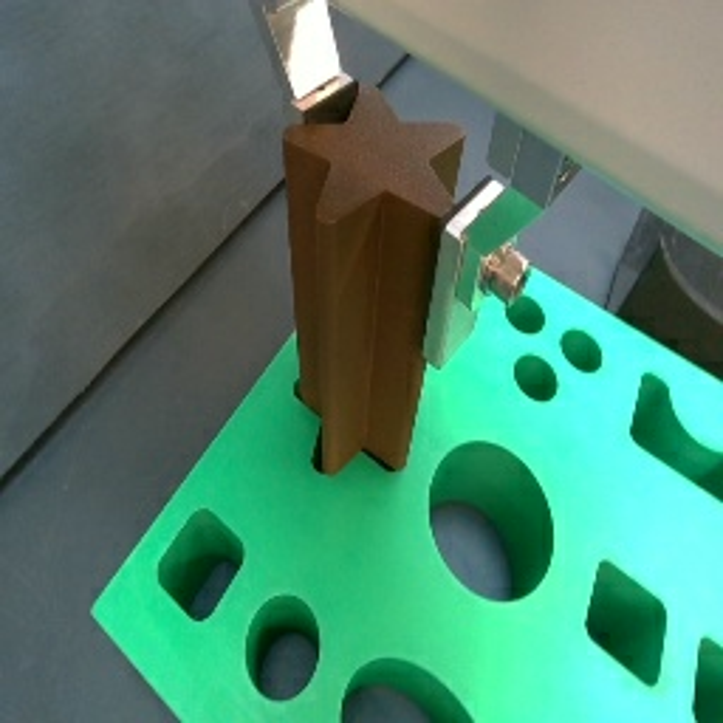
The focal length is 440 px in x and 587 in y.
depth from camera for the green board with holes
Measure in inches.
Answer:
6.5 inches.
